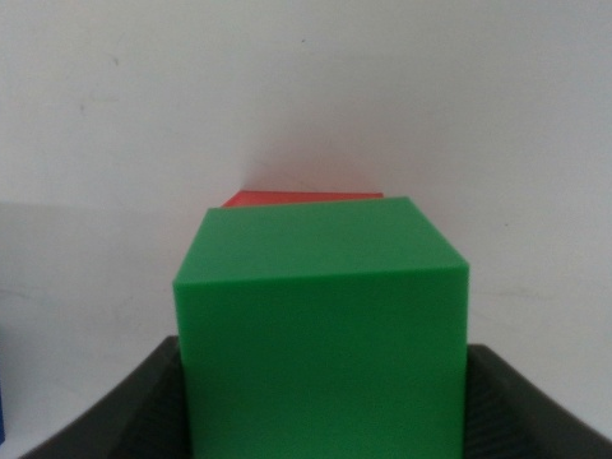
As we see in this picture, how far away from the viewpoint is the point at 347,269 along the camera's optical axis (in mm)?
100

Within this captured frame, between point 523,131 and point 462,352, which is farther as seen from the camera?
point 523,131

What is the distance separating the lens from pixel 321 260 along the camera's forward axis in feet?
0.34

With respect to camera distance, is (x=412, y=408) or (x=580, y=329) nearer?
(x=412, y=408)

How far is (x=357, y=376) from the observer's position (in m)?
0.10

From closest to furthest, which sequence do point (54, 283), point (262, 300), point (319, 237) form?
point (262, 300) < point (319, 237) < point (54, 283)

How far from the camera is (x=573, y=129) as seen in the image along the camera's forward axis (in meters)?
0.19

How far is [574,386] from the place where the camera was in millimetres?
211

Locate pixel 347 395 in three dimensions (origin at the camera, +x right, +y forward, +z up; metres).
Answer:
(0.007, 0.103, -0.030)

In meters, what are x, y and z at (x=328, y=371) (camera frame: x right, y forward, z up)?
(0.004, 0.102, -0.025)

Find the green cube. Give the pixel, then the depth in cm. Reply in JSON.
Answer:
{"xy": [320, 333], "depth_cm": 10.0}

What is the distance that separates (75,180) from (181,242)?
0.04 meters

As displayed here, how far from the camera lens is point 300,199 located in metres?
0.20

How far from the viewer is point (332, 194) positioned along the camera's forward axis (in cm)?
19.9

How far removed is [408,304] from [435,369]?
13 mm

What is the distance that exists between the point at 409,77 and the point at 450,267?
10.7cm

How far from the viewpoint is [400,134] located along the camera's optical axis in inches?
7.66

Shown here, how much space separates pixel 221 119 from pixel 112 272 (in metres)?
0.07

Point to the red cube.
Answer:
[298,196]
